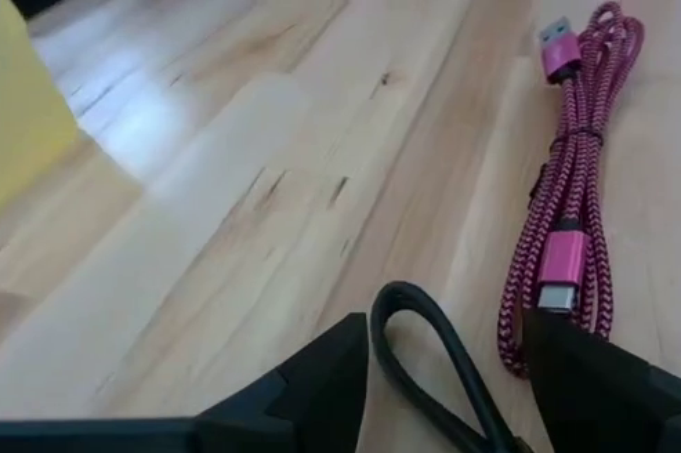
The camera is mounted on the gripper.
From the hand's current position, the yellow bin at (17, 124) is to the left.
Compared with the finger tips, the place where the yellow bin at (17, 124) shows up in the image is higher.
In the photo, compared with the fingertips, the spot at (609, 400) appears lower.
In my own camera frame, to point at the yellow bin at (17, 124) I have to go up.
